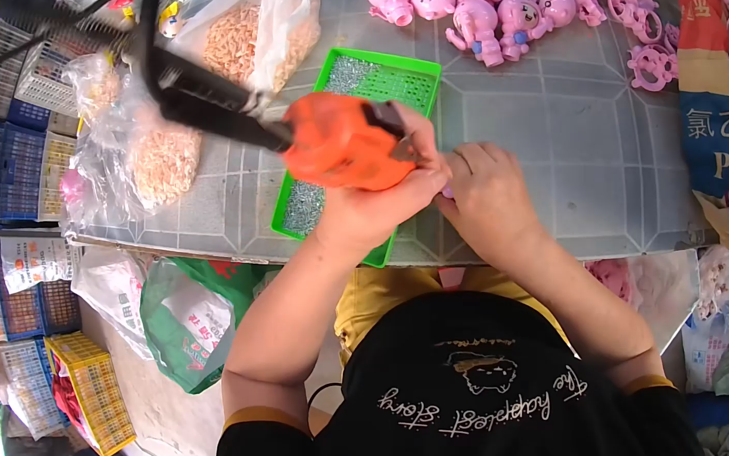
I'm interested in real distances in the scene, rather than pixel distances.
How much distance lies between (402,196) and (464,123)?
0.227 m

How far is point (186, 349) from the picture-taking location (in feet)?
2.335

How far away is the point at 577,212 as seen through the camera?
1.048ft

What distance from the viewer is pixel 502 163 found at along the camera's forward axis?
273mm

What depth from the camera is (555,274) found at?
25.9cm

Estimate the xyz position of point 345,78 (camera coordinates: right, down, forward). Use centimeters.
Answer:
(-2.8, -18.9, 37.1)

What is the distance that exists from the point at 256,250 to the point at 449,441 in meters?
0.335

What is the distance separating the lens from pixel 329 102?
10.9 centimetres

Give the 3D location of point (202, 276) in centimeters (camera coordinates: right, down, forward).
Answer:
(-35.7, 11.0, 62.3)

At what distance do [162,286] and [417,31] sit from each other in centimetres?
77.6

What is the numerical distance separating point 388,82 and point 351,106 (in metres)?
0.289

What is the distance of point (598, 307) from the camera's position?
0.817ft

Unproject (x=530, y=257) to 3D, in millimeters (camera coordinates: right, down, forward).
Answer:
(154, 30, 265)

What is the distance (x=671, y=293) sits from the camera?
47.5 cm

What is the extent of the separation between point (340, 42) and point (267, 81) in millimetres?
120

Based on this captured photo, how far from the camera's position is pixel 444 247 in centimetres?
36.0

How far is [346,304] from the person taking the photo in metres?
0.523

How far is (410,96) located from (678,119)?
0.414 metres
